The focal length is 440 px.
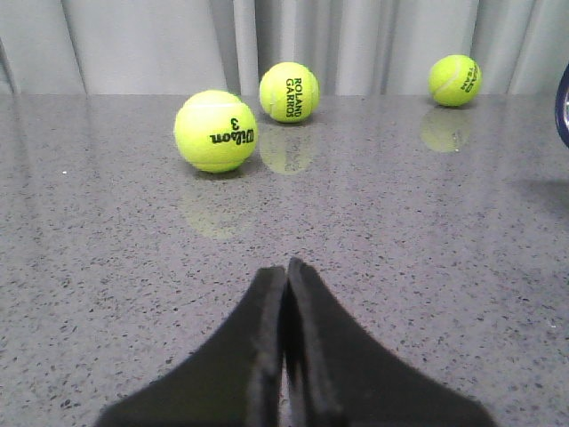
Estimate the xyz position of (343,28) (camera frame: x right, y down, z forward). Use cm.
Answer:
(8.2, -23.3, 61.5)

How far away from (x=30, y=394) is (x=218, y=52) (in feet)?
1.681

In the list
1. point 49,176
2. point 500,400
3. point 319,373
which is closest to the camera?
point 319,373

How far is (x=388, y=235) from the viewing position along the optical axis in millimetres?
291

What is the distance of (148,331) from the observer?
0.210 metres

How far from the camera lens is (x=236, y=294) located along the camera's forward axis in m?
0.234

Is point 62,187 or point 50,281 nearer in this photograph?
point 50,281

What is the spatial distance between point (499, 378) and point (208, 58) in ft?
1.752

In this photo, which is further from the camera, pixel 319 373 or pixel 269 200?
pixel 269 200

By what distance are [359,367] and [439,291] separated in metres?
0.190

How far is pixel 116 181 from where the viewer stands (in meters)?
0.361

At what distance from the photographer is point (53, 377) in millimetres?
186

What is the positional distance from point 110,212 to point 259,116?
26.9 cm

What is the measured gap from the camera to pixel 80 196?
33.7cm

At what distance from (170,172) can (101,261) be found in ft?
0.440

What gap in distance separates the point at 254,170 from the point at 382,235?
0.143 metres

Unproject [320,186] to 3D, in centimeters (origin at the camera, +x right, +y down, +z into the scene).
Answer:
(2.9, -0.8, 36.0)

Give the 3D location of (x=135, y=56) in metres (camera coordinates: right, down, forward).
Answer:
(-0.203, -0.189, 0.598)

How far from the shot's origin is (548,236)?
0.965 feet

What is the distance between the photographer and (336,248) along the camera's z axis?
276 mm

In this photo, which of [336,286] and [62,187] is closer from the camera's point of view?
[336,286]

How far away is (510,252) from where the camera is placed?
0.904 feet

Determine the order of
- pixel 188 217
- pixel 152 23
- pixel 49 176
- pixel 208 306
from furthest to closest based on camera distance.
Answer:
pixel 152 23
pixel 49 176
pixel 188 217
pixel 208 306
